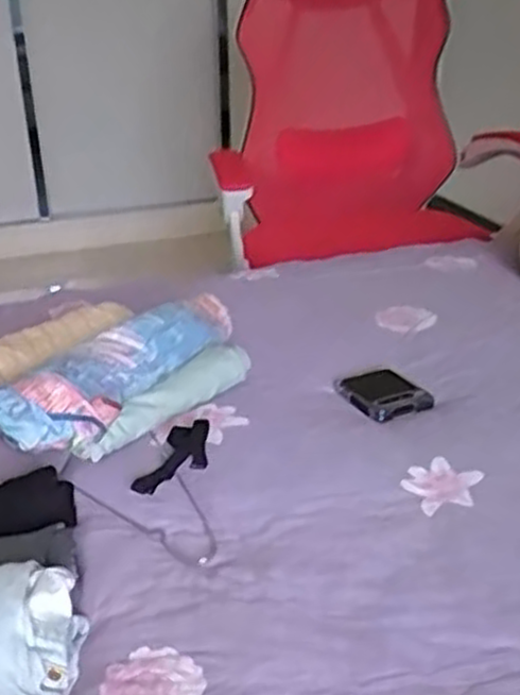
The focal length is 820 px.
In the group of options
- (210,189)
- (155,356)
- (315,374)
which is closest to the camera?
(155,356)

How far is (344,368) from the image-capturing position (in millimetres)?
1013

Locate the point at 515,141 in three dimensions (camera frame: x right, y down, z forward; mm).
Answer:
(503, -401, 1765)

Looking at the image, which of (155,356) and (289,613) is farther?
(155,356)

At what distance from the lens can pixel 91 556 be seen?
714 mm

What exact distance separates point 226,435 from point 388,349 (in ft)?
0.894

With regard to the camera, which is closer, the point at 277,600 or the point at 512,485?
the point at 277,600

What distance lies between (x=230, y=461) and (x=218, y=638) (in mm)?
256

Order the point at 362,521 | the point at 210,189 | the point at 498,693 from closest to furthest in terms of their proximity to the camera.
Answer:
1. the point at 498,693
2. the point at 362,521
3. the point at 210,189

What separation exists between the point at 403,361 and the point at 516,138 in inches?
36.59

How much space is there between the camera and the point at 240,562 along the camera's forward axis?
2.262ft

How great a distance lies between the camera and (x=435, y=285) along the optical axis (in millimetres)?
1241

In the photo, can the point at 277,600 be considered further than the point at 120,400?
No

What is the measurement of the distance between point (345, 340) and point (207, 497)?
0.382 metres

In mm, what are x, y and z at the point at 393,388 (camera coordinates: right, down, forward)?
(155, 50, 979)

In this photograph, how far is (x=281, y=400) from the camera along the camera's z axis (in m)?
0.956

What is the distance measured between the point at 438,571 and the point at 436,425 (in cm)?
24.6

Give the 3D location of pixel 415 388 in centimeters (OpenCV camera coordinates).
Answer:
(17.5, 4.9, 95.5)

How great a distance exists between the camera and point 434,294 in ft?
3.922

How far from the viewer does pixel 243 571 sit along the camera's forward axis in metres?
0.677

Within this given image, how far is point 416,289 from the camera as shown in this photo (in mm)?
1239

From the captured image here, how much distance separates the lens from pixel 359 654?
1.959 feet

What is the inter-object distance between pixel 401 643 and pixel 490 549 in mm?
140
